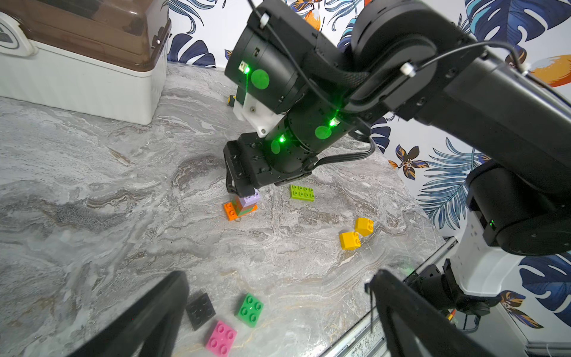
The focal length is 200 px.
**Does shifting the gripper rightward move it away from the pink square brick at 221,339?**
Yes.

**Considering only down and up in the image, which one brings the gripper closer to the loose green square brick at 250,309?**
Down.

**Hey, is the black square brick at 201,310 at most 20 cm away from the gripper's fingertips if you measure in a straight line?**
No.

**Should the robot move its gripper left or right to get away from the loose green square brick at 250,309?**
Right.

